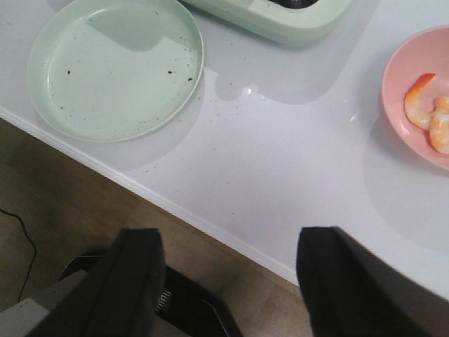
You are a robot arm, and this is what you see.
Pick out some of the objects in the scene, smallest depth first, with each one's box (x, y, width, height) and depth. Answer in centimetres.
1. shrimp: [429, 97, 20, 57], 31.0 cm
2. pink bowl: [382, 25, 67, 145], 31.4 cm
3. light green appliance: [182, 0, 169, 46], 31.5 cm
4. shrimp: [404, 73, 31, 57], 32.4 cm
5. pale green plate: [27, 0, 176, 142], 37.7 cm

